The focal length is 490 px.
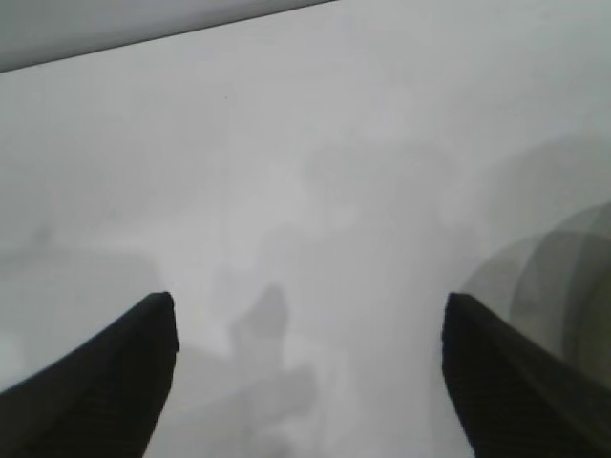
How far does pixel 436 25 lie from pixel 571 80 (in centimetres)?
11.3

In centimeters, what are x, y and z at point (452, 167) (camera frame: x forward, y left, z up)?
(32.1, -9.1, 3.2)

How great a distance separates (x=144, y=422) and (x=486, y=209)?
0.877ft

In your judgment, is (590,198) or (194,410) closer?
(194,410)

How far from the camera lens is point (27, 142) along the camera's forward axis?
9.84 inches

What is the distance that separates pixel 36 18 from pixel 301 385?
23.0cm

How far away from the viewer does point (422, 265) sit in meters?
0.30

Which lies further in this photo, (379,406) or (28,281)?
(379,406)

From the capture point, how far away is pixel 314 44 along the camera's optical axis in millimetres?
313

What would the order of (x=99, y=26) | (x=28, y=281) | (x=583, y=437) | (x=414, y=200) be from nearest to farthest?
(x=583, y=437), (x=28, y=281), (x=99, y=26), (x=414, y=200)

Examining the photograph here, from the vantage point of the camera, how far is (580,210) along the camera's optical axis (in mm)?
341

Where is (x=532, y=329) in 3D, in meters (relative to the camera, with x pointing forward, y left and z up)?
(0.308, -0.137, -0.070)

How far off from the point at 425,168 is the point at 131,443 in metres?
0.26

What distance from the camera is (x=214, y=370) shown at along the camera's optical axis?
25.0 cm

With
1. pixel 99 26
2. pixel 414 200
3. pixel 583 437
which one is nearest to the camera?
pixel 583 437

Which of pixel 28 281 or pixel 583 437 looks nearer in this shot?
pixel 583 437

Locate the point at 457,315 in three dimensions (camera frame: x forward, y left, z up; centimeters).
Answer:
(11.3, -3.3, -2.3)

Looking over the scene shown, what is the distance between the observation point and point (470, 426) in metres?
0.11

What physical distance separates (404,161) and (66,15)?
20.5 centimetres

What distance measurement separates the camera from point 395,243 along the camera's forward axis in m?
0.30

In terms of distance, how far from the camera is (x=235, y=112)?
0.940 ft

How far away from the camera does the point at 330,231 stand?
286 millimetres

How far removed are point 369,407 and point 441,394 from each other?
0.04m
